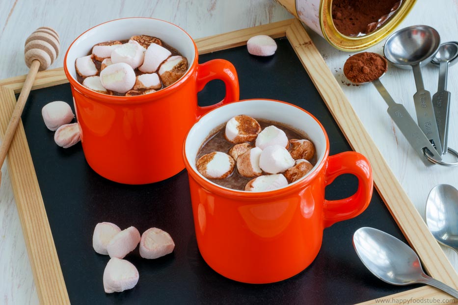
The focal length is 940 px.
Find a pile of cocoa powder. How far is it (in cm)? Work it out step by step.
Position in the image: (364, 67)
Endpoints: (343, 71), (387, 63)
Size in pixels = sqrt((387 - 343)^2 + (71 - 63)^2) = 45 px
True size: about 3.3 cm
Depth = focal length * true size / size in pixels = 940 * 3.3 / 45 = 68.9 cm
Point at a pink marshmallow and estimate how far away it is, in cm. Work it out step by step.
Position in the image: (118, 77)
Endpoints: (100, 77), (135, 78)
Size in pixels = sqrt((135 - 100)^2 + (78 - 77)^2) = 35 px
True size: about 2.2 cm
Depth = focal length * true size / size in pixels = 940 * 2.2 / 35 = 59.1 cm
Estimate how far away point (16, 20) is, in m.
0.81
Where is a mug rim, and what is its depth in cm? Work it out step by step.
Position in the image: (256, 194)
Endpoints: (187, 172), (328, 156)
Size in pixels = sqrt((328 - 187)^2 + (172 - 156)^2) = 142 px
True size: about 7.7 cm
Depth = focal length * true size / size in pixels = 940 * 7.7 / 142 = 51.0 cm
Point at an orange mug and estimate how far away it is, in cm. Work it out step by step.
Position in the image: (274, 213)
Endpoints: (206, 261), (329, 146)
Size in pixels = sqrt((329 - 206)^2 + (261 - 146)^2) = 168 px
True size: about 9.6 cm
Depth = focal length * true size / size in pixels = 940 * 9.6 / 168 = 53.7 cm
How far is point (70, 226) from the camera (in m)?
0.60
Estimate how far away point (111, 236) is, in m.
0.59
